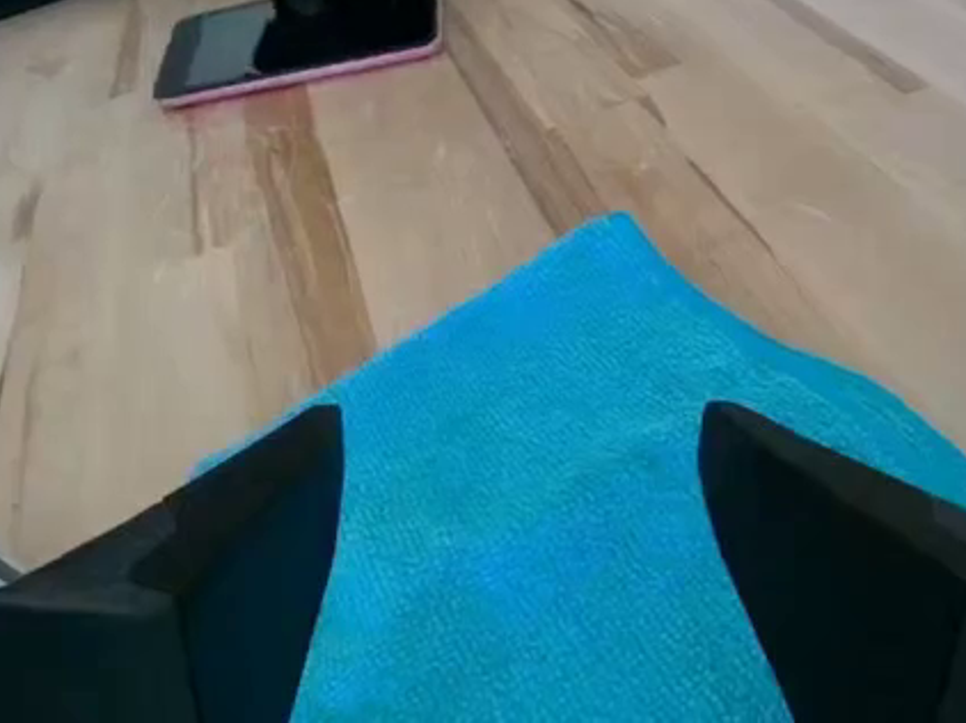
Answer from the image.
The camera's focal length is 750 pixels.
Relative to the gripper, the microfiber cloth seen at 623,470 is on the right.
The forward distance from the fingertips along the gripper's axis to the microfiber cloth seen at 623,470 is 0.063m.
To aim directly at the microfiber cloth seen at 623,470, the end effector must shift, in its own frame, down.
